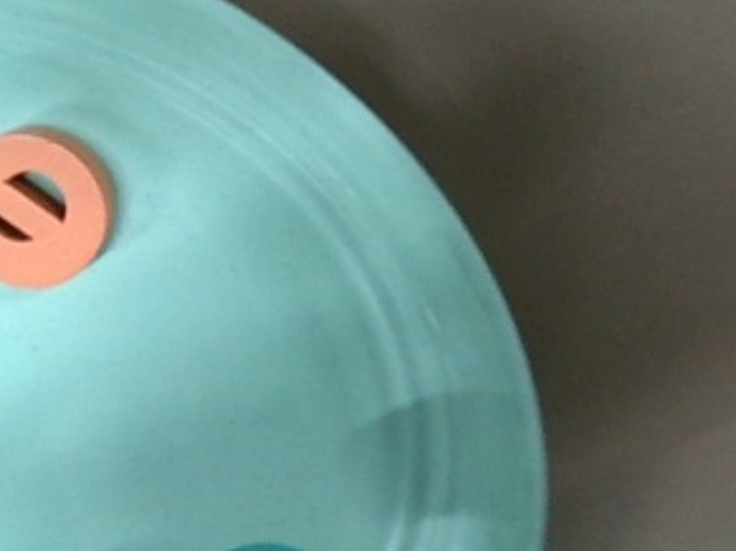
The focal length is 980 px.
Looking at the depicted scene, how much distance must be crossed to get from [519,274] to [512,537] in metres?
0.045

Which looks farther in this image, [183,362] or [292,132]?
[183,362]

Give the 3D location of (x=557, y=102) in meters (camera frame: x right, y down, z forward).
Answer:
(0.031, -0.028, 0.162)

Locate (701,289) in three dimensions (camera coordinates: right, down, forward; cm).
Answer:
(5.9, 0.2, 17.6)

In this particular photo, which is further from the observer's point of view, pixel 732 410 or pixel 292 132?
pixel 732 410

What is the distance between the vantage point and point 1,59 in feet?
0.469

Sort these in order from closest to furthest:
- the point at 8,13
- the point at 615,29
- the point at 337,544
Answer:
the point at 8,13 → the point at 615,29 → the point at 337,544

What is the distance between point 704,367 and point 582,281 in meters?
0.030

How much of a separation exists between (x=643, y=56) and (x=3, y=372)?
11.8cm

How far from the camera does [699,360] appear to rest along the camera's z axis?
18.1 cm

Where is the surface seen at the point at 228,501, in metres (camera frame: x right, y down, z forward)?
(-0.025, 0.041, 0.176)

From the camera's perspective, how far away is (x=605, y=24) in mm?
158

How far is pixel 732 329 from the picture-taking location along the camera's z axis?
179 mm

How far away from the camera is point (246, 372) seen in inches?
6.55

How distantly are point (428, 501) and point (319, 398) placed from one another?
2.7 cm

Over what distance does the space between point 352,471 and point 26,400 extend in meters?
0.058

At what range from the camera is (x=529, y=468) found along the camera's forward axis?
0.156 meters

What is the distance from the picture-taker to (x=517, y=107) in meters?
0.161

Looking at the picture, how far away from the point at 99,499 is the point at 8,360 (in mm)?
31

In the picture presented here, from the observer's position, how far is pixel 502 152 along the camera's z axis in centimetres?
16.4

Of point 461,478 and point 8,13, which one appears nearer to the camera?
point 8,13

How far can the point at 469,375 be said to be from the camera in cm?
15.5

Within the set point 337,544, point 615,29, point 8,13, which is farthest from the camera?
point 337,544
